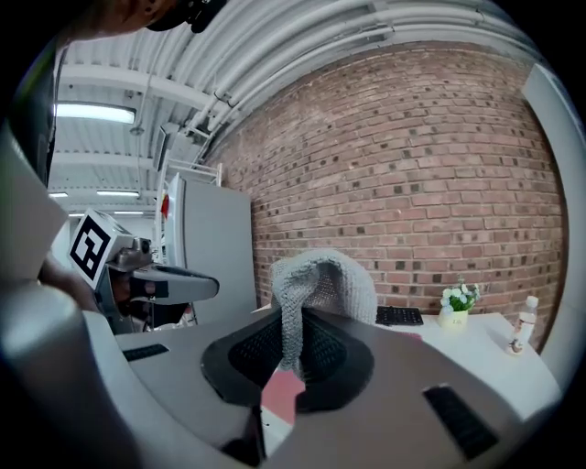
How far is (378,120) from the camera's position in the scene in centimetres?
53.7

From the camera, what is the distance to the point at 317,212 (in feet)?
2.577

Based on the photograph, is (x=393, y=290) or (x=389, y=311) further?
(x=393, y=290)

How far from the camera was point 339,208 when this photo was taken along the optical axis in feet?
2.325

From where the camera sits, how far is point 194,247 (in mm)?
680

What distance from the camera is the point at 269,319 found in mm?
83

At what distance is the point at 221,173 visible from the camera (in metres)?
1.327

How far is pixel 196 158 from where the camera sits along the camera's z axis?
1.719 metres

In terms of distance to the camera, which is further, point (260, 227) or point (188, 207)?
point (260, 227)

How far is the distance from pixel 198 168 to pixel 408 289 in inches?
81.37

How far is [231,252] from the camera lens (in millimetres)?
882

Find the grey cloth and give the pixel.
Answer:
(316,276)

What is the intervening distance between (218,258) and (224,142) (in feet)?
5.204

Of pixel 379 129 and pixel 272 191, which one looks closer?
pixel 379 129

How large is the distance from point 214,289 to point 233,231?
2.663 ft

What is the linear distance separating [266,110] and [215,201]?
1.035 m

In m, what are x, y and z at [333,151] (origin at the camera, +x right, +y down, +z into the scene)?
(0.229, -0.499, 0.702)

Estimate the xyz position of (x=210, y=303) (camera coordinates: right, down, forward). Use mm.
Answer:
(-517, 404, 729)
